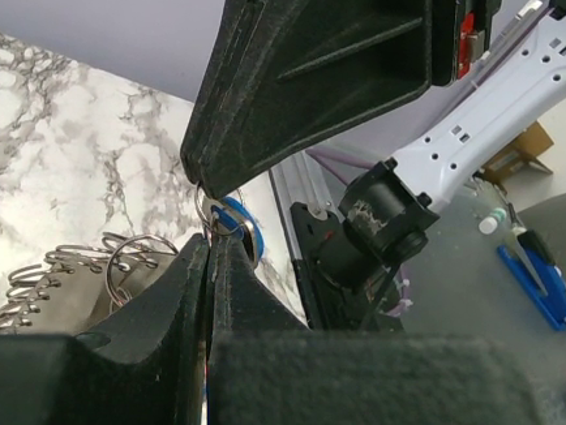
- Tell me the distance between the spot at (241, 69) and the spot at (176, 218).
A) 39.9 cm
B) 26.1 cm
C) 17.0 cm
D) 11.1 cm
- A
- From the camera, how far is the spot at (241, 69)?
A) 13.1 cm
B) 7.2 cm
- A
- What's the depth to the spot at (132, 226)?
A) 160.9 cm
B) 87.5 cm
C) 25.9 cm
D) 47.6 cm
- D
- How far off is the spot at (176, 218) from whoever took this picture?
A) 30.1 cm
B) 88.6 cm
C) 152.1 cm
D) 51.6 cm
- D
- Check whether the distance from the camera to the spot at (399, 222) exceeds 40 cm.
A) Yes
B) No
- A
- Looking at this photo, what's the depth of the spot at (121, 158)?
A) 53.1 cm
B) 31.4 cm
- A
